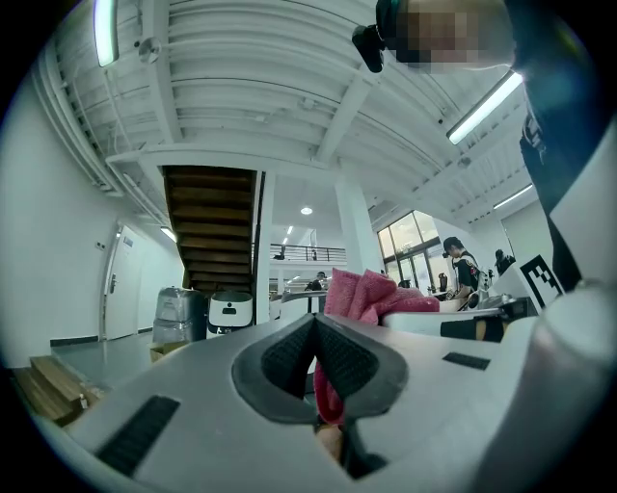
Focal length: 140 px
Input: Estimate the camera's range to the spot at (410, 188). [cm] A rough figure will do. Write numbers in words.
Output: Two hundred twenty-one centimetres
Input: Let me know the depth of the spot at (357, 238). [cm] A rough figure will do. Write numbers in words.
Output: One hundred thirty-four centimetres
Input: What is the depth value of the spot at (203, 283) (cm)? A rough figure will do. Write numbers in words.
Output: Two hundred forty-six centimetres
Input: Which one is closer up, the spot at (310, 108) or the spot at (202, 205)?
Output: The spot at (310, 108)
